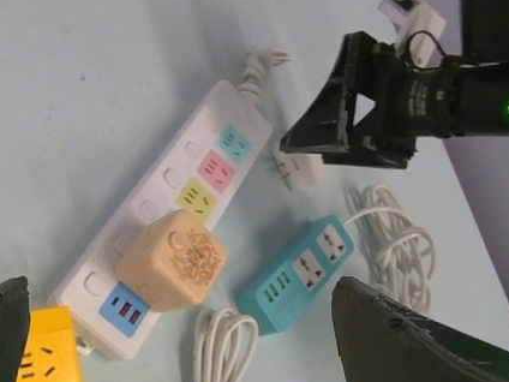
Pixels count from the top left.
### is the teal power strip at 275,298 thinner than 1.2 inches across
Reply YES or NO.
NO

### is the tan plug thinner than 1.4 inches across
Reply YES or NO.
NO

### Say which is nearer to the lens: the white power strip at 193,178 or the yellow cube adapter.
yellow cube adapter

